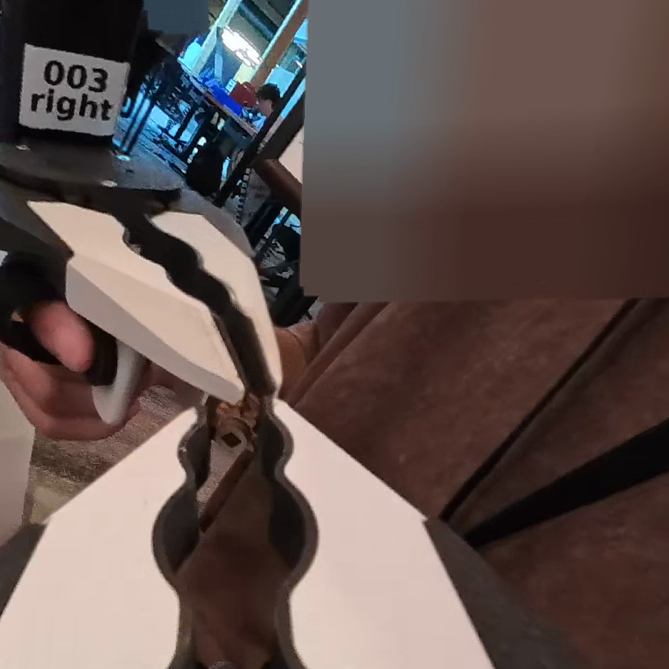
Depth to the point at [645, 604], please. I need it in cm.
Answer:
15.6
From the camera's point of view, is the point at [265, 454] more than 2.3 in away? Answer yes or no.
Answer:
yes
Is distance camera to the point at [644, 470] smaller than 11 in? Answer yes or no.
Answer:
yes
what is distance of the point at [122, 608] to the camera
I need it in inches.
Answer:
2.7
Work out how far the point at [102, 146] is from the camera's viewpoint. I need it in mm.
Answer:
256
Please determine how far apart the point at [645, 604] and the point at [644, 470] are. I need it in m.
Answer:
0.038
